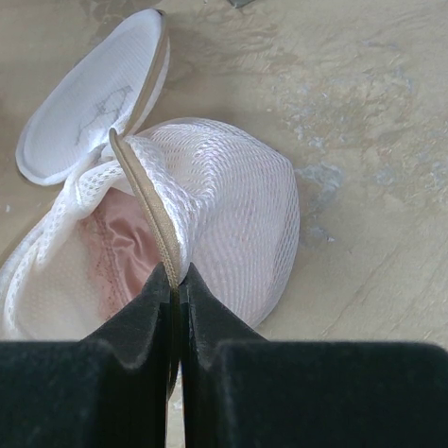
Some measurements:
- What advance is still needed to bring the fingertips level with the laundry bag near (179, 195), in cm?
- 1.6 cm.
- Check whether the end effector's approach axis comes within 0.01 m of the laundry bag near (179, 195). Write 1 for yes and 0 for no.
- 0
